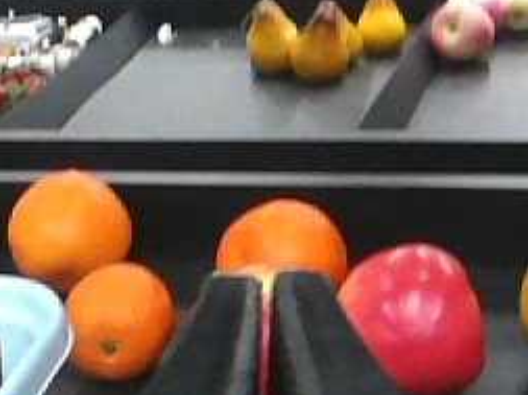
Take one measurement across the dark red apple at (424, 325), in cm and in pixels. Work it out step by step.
True span ≈ 8.9 cm
Opposite edges: (382, 251), (460, 387)
Span in pixels = √((460 − 382)² + (387 − 251)²) = 157 px
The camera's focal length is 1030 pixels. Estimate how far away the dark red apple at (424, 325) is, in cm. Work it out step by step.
Distance from the camera = focal length × true span ÷ span in pixels = 1030 × 8.9 ÷ 157 = 58.4 cm
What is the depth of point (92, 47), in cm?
139.9
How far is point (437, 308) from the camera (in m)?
0.593
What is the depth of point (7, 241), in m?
0.873
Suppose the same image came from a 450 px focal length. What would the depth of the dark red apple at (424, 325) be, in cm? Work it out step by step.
Distance from the camera = focal length × true span ÷ span in pixels = 450 × 8.9 ÷ 157 = 25.5 cm
